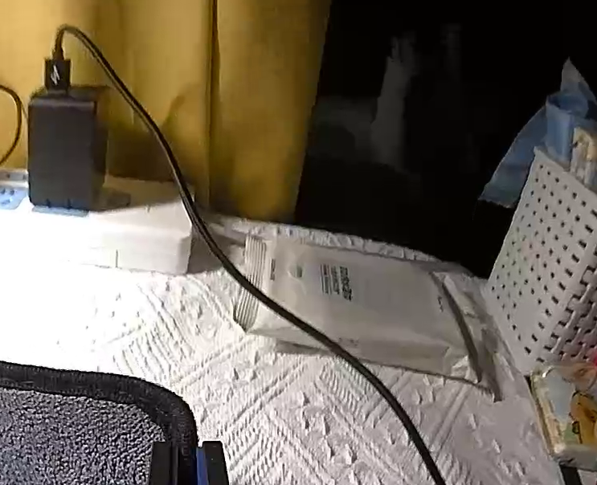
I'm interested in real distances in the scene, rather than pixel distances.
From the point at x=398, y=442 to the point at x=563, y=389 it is eleven centimetres.
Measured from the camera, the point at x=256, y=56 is twenty-eight centimetres away.
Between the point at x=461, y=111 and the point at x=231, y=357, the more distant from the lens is the point at x=461, y=111.
